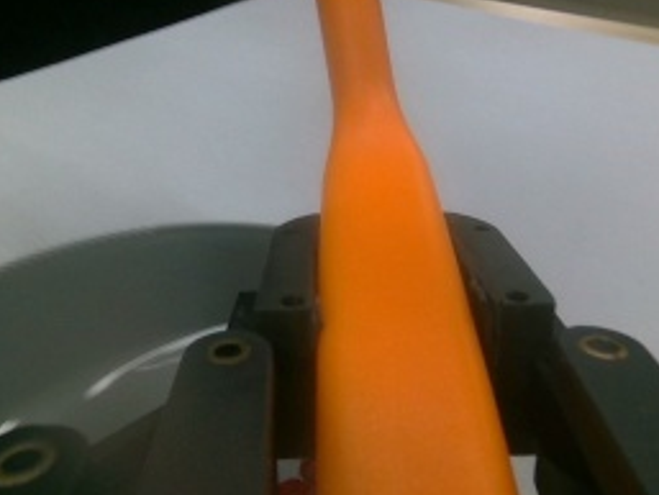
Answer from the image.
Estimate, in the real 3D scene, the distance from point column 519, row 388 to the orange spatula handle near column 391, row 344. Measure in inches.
They're about 0.8 inches apart.
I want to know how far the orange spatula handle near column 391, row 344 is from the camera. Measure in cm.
It's 7.7 centimeters away.
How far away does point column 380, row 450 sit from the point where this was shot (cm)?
It's 6.6 centimeters away.
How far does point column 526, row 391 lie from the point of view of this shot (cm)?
Depth: 7.8 centimeters.
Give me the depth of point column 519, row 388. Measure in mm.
78 millimeters.
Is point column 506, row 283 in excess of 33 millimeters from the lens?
yep
